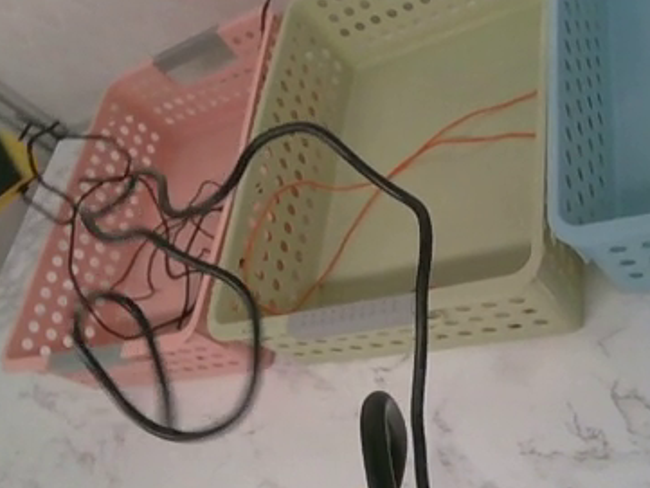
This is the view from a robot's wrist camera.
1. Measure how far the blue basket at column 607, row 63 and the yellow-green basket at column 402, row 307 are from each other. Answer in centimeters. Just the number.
22
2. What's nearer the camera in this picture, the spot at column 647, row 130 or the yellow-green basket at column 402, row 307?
yellow-green basket at column 402, row 307
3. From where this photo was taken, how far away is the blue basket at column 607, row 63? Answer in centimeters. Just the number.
43
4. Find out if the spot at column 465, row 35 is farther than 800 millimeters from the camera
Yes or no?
no
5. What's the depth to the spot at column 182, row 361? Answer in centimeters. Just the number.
49
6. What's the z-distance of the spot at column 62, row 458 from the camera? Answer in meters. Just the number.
0.59
